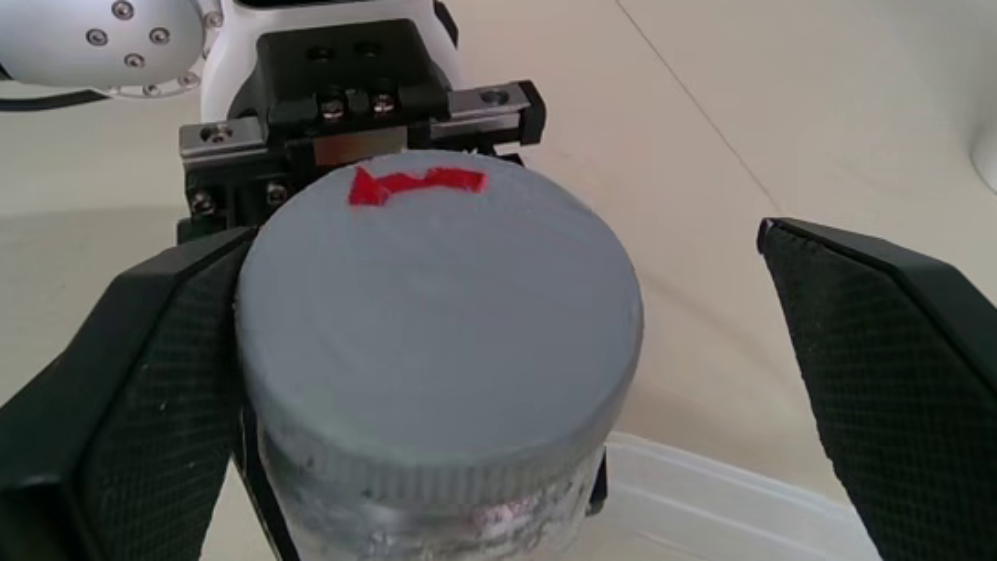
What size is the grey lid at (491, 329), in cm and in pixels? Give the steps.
Actual span ≈ 4.4 cm
Edge pixels: (238, 329), (641, 329)
Span in pixels = 641 − 238 = 403 px
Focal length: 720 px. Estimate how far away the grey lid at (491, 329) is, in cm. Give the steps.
Distance = focal length × actual span ÷ span in pixels = 720 × 4.4 ÷ 403 = 7.9 cm
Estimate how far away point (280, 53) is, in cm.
14.6
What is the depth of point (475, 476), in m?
0.07
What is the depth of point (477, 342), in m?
0.08
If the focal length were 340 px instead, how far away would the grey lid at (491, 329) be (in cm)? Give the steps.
Distance = focal length × actual span ÷ span in pixels = 340 × 4.4 ÷ 403 = 3.7 cm
